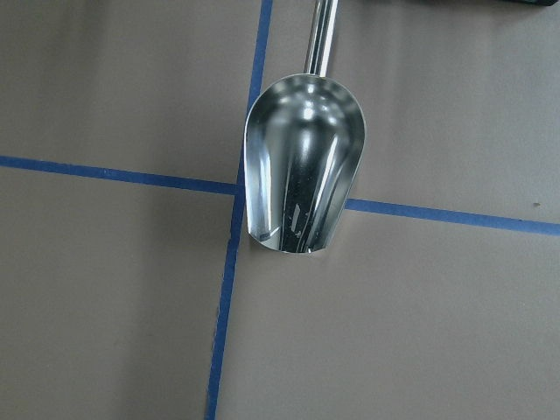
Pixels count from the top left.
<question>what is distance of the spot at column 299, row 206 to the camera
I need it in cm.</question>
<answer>That's 33.8 cm.</answer>
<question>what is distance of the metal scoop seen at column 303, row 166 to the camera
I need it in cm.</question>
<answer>That's 33.4 cm.</answer>
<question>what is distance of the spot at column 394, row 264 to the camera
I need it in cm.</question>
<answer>That's 35.5 cm.</answer>
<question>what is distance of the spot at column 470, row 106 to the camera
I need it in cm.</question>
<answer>That's 35.9 cm.</answer>
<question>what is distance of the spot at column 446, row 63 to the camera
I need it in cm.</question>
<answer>That's 36.3 cm.</answer>
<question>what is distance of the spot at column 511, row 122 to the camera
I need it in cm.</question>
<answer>That's 35.7 cm.</answer>
